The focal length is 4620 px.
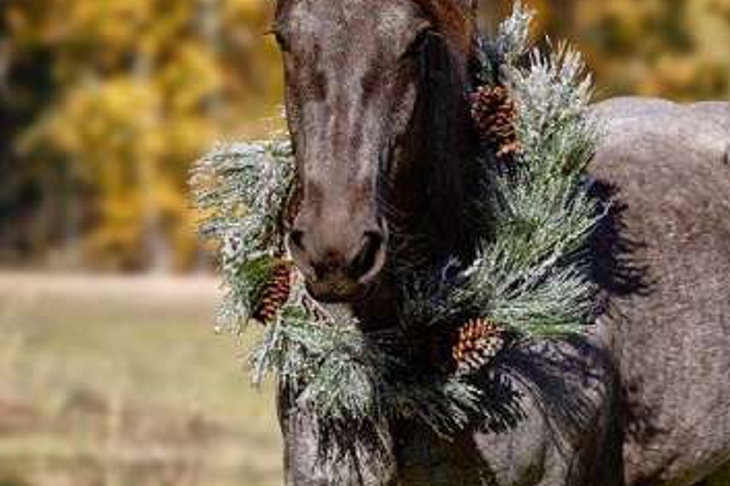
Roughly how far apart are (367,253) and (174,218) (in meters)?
66.0

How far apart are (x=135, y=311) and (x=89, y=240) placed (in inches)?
1017

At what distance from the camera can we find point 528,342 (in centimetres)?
1019

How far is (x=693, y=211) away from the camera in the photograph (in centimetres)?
1247

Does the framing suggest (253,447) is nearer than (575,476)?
No

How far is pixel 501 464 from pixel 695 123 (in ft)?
13.3

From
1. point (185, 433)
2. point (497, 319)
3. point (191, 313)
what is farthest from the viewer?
point (191, 313)

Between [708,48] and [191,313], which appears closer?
[191,313]

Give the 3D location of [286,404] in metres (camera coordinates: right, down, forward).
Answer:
(-0.17, 0.35, 10.13)

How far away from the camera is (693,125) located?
13.8 meters

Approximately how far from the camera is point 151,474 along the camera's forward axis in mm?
26139

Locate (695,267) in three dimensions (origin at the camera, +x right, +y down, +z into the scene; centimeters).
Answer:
(86, 6, 1205)

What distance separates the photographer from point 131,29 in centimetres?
6858

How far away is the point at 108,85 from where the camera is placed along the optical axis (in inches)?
2654

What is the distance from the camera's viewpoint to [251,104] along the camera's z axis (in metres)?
69.3

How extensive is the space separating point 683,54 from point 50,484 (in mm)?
43756

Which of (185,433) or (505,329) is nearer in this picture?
(505,329)

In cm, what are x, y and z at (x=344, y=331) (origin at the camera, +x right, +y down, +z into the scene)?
(-4, 19, 977)

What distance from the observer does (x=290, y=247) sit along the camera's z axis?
29.4 feet

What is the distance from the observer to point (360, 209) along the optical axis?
8.75 m

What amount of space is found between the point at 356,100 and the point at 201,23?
197 ft

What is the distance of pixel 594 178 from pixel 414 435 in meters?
2.04

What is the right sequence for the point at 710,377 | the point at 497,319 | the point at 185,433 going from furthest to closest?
the point at 185,433 > the point at 710,377 > the point at 497,319
